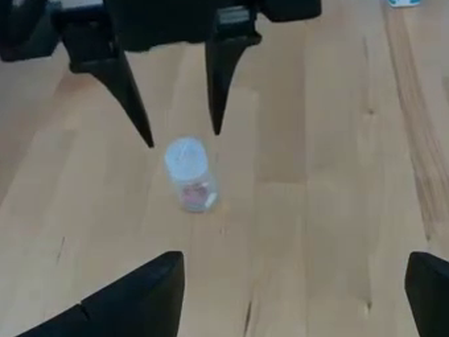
Prompt: how wide would u say the bottle seen at (188, 165) is
Measure in centimeters. Just the number.
Response: 2.9

